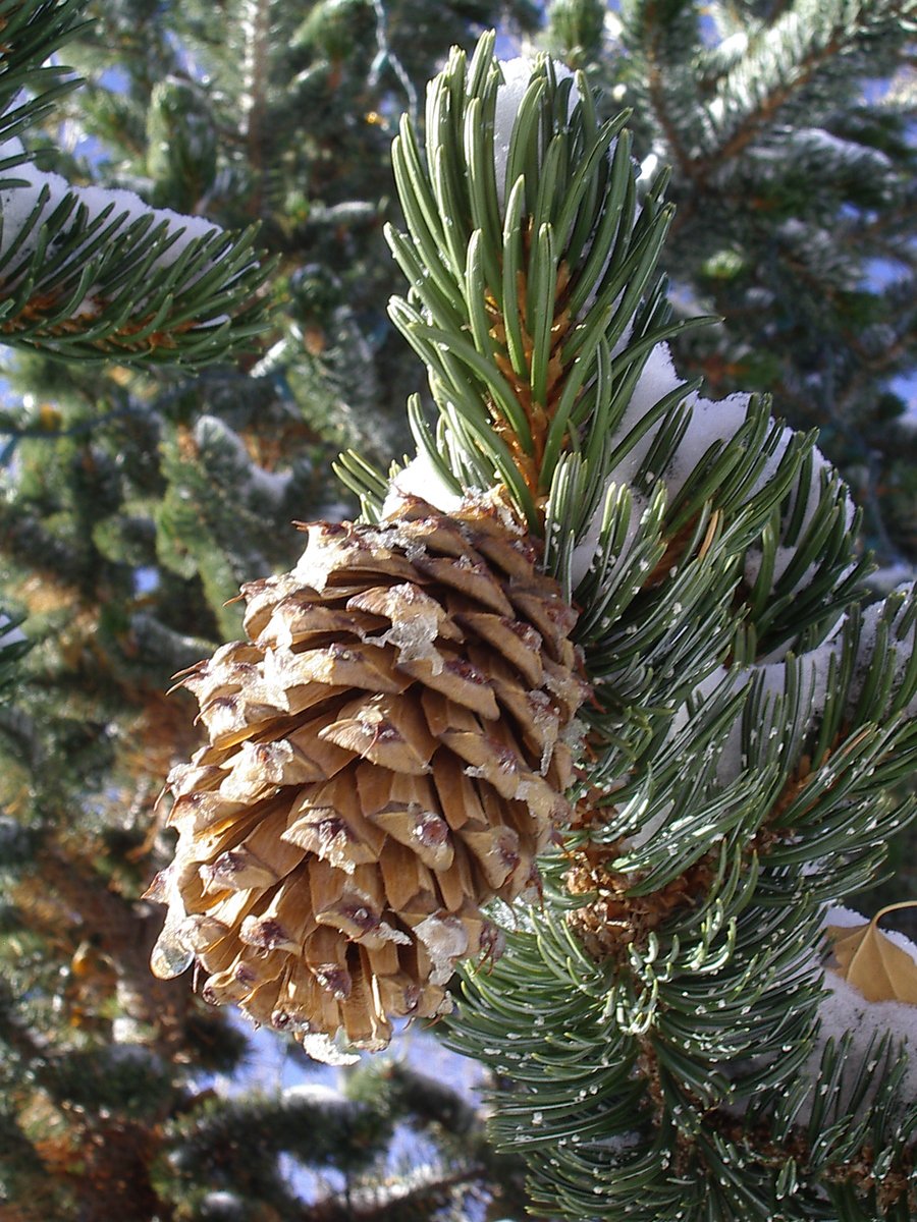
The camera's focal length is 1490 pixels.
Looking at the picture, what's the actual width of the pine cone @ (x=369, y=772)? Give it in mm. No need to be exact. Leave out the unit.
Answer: 55
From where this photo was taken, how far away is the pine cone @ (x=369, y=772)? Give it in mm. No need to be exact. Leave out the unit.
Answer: 211
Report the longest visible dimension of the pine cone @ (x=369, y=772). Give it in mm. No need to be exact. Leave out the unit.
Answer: 80
